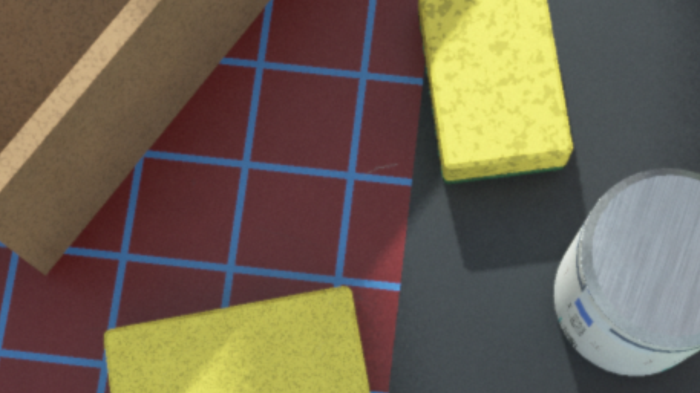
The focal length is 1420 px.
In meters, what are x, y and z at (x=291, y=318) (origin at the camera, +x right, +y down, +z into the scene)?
(-0.026, 0.056, 0.649)

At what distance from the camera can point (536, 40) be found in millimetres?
674

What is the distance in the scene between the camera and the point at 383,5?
71.5cm

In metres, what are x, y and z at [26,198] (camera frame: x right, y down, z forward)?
(-0.137, 0.001, 0.603)

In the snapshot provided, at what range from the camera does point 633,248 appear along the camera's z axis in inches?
22.48

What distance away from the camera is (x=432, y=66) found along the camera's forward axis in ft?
2.210

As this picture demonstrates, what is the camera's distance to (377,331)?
26.65 inches

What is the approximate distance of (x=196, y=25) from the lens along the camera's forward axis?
25.51 inches

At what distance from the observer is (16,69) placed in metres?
0.710

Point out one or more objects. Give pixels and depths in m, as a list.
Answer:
- sponge (493, 77): 0.670 m
- can (657, 271): 0.568 m

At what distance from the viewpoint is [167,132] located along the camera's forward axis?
0.703 metres
